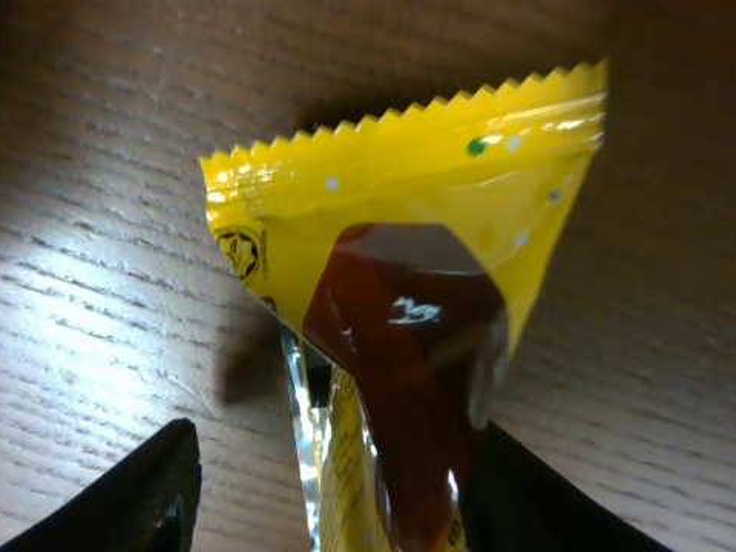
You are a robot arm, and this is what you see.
estimated depth of the yellow-and-red snack packet at (x=417, y=292) ... 9 centimeters
the point at (x=379, y=192) z-depth ... 9 centimeters
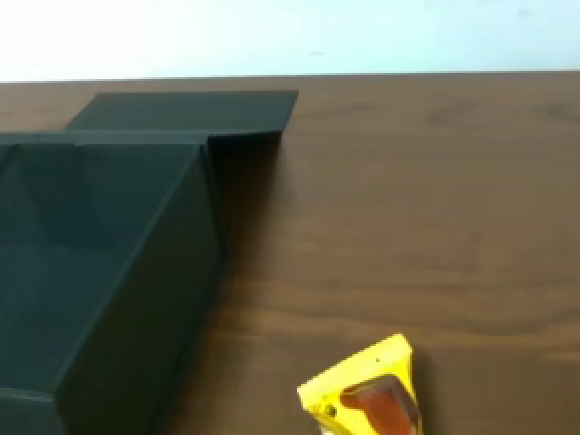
estimated depth of the point at (x=262, y=370) ... 32 centimeters
the point at (x=262, y=2) z-depth ... 61 centimeters
